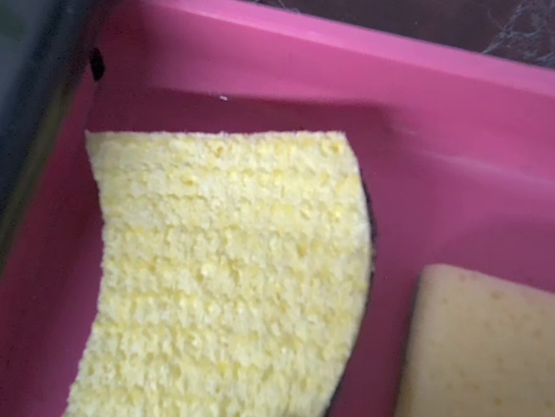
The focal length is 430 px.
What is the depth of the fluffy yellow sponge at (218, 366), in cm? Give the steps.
Actual size ~ 6.0 cm
Endpoints: (85, 349), (338, 382)
Size in the image = sqrt((338 - 85)**2 + (382 - 349)**2) = 255 px
Distance from the camera = focal length * actual size / size in the image = 430 * 6.0 / 255 = 10.1 cm
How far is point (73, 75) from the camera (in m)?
0.086
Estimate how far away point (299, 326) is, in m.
0.095
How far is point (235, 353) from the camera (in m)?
0.095
